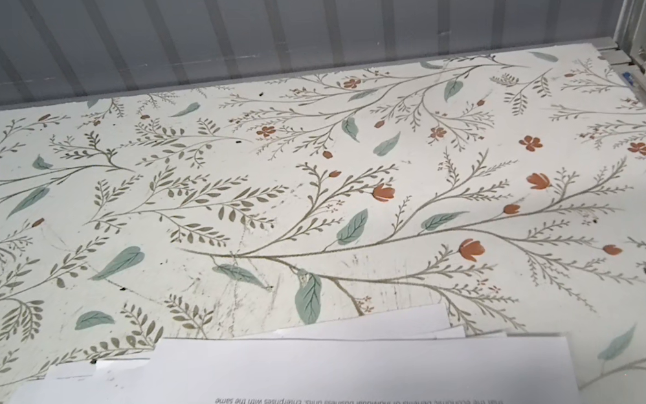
[request] From the camera, how far is the point at 100,54?
Options: 99 centimeters | 49 centimeters
[reply] 49 centimeters
[request] As seen in the photo, which lies farther from the camera: the point at 74,159 or the point at 356,241?
Options: the point at 74,159 | the point at 356,241
[reply] the point at 74,159
[request] Tell me if the point at 529,153 is nearer to the camera than 60 centimeters.
Options: No | Yes
[reply] Yes
[request] what depth is the point at 24,190 at
Options: 62 centimeters | 38 centimeters | 101 centimeters
[reply] 38 centimeters
[request] Which is closest to the camera between the point at 563,232 and the point at 497,353?
Options: the point at 563,232 | the point at 497,353
[reply] the point at 497,353
[request] How long would a straight line from the point at 24,190 to the point at 100,54 be?
Options: 24 centimeters | 48 centimeters | 17 centimeters | 34 centimeters
[reply] 17 centimeters
[request] Estimate the distance that separates the point at 497,353 and the point at 74,159.
Options: 101 centimeters | 60 centimeters | 36 centimeters
[reply] 36 centimeters
